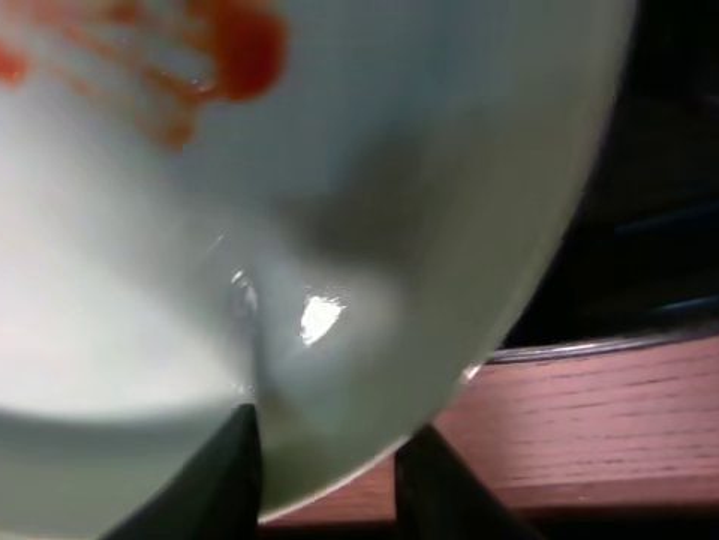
Query: For this image, determine the depth of the surface at 6,141. No need to be exact.
Result: 10 centimeters.
Query: For this image, determine the depth of the surface at 460,126. No need to be exact.
Result: 9 centimeters.
Query: For this image, determine the depth of the surface at 415,473. No need to be exact.
Result: 7 centimeters.
Query: For this image, determine the depth of the surface at 643,348. No need to be exact.
Result: 12 centimeters.
Query: For this image, determine the depth of the surface at 333,86. No need to be exact.
Result: 9 centimeters.
Query: For this image, determine the depth of the surface at 235,365. No need to be exact.
Result: 11 centimeters.
Query: Camera-to-surface at 587,147 range? No need to be exact.
Result: 9 centimeters.
